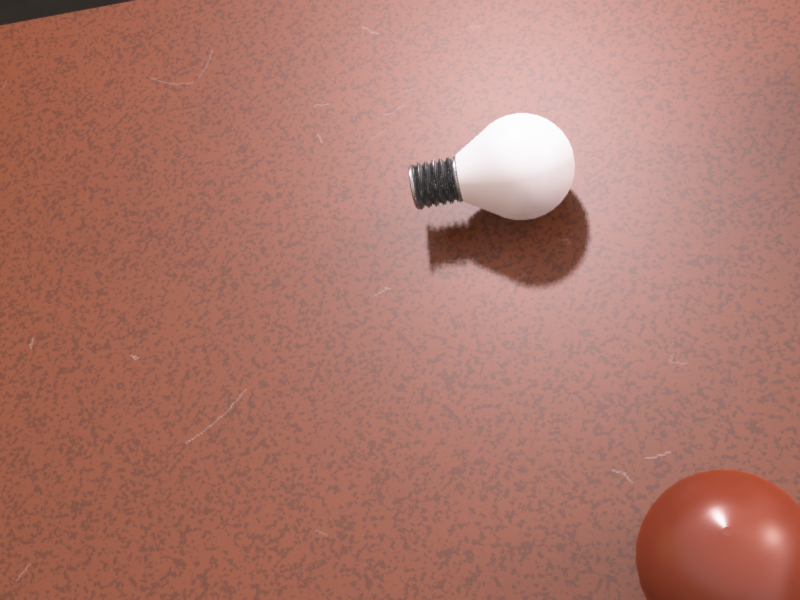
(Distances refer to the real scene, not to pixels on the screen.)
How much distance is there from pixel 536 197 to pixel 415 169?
0.037m

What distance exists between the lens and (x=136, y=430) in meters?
0.329

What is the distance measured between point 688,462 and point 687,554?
0.052 meters

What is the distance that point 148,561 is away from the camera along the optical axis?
1.008ft

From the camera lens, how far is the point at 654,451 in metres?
0.289

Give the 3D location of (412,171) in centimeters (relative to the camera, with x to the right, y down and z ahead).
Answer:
(0.4, -3.7, 32.5)

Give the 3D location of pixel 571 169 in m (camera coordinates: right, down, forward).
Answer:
(0.048, -0.037, 0.317)

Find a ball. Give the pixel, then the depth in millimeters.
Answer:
(720, 540), 235 millimeters

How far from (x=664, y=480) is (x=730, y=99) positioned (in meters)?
0.122

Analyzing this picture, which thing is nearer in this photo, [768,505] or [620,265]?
[768,505]

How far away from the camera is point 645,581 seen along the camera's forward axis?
0.247m

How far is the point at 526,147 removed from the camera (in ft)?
1.015

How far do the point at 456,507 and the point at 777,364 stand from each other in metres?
0.091

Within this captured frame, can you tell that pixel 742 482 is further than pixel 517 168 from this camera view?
No

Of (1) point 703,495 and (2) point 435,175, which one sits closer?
(1) point 703,495

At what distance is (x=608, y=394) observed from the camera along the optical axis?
300 mm

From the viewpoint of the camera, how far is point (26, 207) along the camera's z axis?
38.4 centimetres

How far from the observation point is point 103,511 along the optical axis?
318 mm
